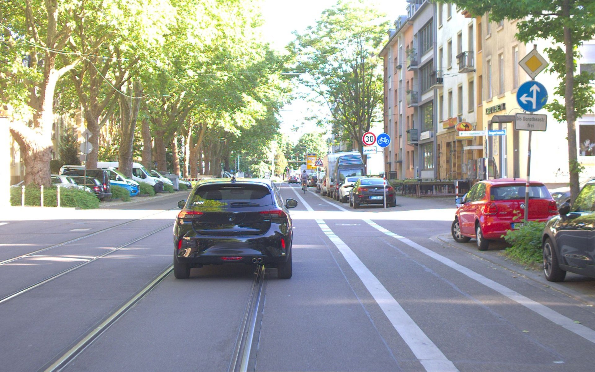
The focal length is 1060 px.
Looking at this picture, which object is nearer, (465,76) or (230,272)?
(230,272)

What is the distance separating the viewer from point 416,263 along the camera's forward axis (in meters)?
19.2

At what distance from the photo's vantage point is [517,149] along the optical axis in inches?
1801

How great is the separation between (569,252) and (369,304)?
379 centimetres

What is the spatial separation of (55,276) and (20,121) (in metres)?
33.5

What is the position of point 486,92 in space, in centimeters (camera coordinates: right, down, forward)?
(1033, -482, 5762)

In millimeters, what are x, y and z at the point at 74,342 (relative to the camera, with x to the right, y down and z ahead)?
(-2034, 1465, 9776)

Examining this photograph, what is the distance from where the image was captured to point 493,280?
16.1 m

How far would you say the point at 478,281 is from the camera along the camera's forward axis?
16.1 meters

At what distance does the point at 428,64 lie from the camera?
7970 centimetres

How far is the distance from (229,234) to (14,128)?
3299 centimetres

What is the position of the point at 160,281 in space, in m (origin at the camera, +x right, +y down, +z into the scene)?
(-2.00, 1.45, 15.74)

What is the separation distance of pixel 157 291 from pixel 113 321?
2.95 metres

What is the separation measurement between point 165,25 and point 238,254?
1303 inches

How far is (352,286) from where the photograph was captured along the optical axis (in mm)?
14731

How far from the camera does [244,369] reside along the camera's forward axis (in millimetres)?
8609

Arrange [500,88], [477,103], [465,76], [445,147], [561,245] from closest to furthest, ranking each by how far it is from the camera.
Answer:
[561,245], [500,88], [477,103], [465,76], [445,147]

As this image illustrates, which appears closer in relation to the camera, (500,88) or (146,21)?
(146,21)

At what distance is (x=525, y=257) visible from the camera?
1885 cm

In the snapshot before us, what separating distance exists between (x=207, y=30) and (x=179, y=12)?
3.60 meters

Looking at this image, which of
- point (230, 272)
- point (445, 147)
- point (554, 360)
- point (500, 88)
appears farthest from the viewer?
point (445, 147)

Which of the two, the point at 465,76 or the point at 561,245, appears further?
the point at 465,76

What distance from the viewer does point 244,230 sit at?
1442cm
